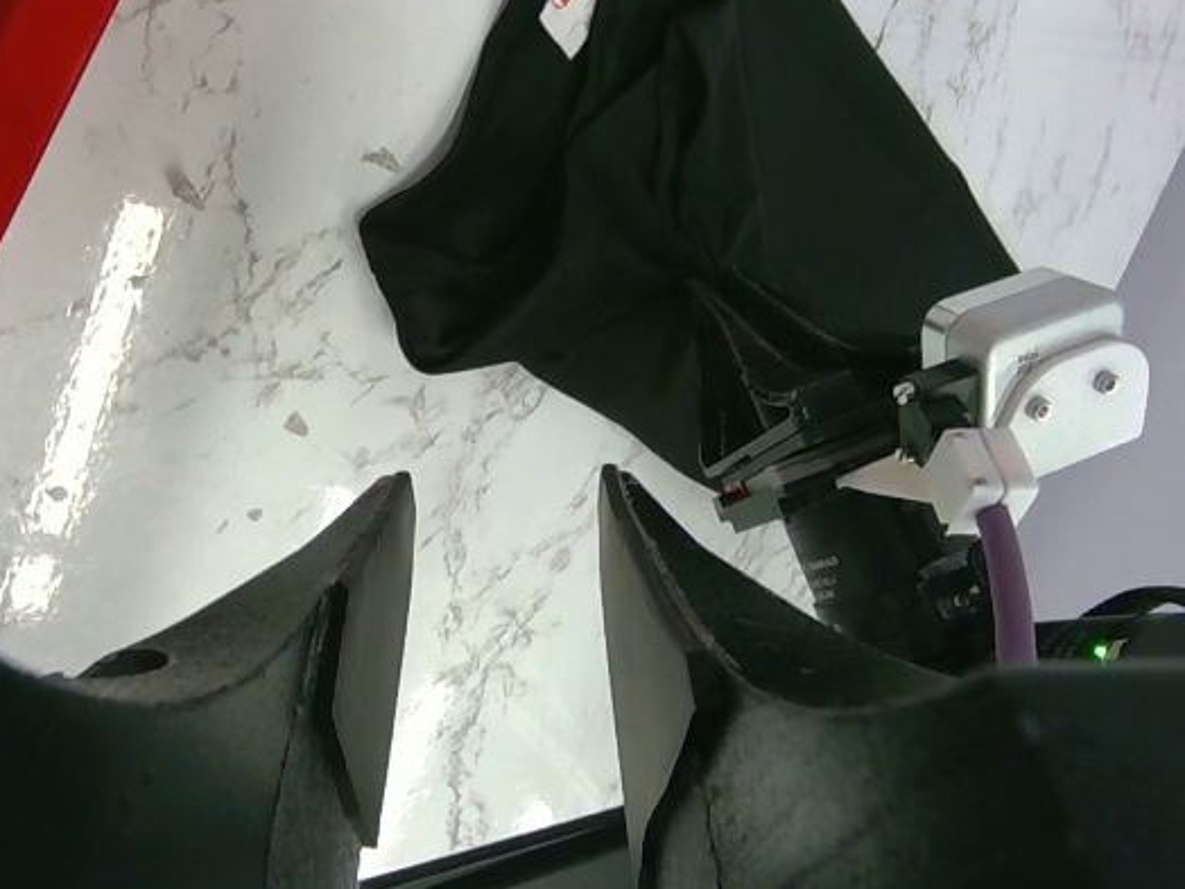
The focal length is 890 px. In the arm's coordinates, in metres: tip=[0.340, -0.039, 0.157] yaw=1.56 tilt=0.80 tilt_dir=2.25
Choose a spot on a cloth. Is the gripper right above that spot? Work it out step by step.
Cloth: pixel (702, 213)
Where the gripper would land: (190, 283)
Offset right in the image ~ 0.211 m
Offset up in the image ~ -0.009 m (measured in the arm's xy plane; from this camera angle, the point appears above the landing spot)
Image right, in the arm's axes = (cos(yaw), sin(yaw)) = (cos(1.56), sin(1.56)) = (0.011, 1.000)
Image up, in the arm's axes = (-sin(yaw), cos(yaw)) = (-1.000, 0.011)
Move = offset right * image right + offset up * image up = 0.211 * (0.011, 1.000) + (-0.009) * (-1.000, 0.011) = (0.011, 0.211) m
New position = tip + move = (0.340, -0.039) + (0.011, 0.211) = (0.351, 0.172) m
Length of the move = sqrt(0.011**2 + 0.211**2) = 0.211 m
Lined up (within 0.02 m)? 0.211 >= 0.02, so no
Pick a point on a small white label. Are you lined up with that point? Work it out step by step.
Small white label: pixel (571, 7)
Where the gripper would land: (190, 283)
Offset right in the image ~ 0.142 m
Offset up in the image ~ 0.073 m
Image right, in the arm's axes = (cos(yaw), sin(yaw)) = (cos(1.56), sin(1.56)) = (0.011, 1.000)
Image up, in the arm's axes = (-sin(yaw), cos(yaw)) = (-1.000, 0.011)
Move = offset right * image right + offset up * image up = 0.142 * (0.011, 1.000) + 0.073 * (-1.000, 0.011) = (-0.071, 0.143) m
New position = tip + move = (0.340, -0.039) + (-0.071, 0.143) = (0.269, 0.104) m
Length of the move = sqrt((-0.071)**2 + 0.143**2) = 0.160 m
Lined up (within 0.02 m)? 0.160 >= 0.02, so no
